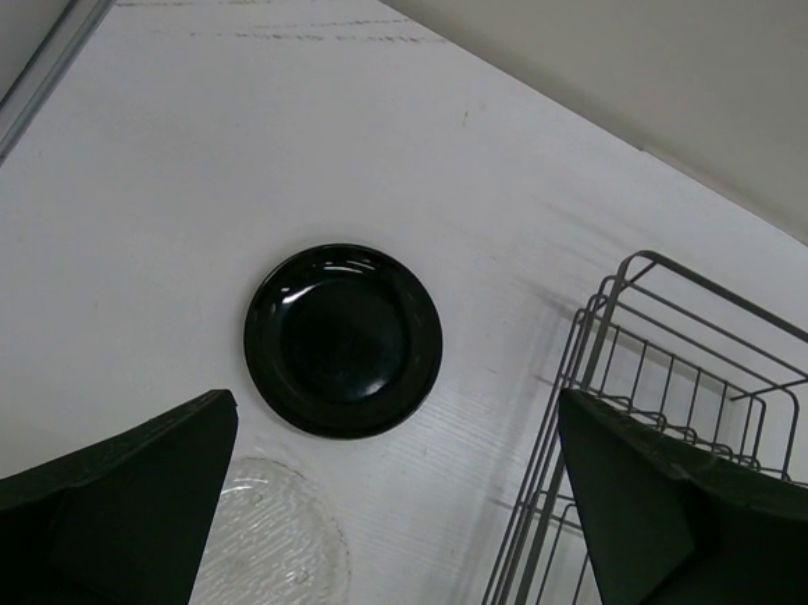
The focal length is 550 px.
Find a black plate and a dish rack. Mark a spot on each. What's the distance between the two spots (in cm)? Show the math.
Black plate: pixel (344, 326), depth ≈ 42.1 cm
Dish rack: pixel (733, 381), depth ≈ 52.2 cm
Offset in the image plane ≈ 36.6 cm
Depth offset = 52.2 - 42.1 = 10.1 cm
Distance = √(offset in the image plane² + depth offset²) = √(36.6² + 10.1²) = 38.0 cm
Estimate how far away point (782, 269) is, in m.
0.56
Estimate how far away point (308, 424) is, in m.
0.40
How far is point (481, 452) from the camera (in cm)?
44.1
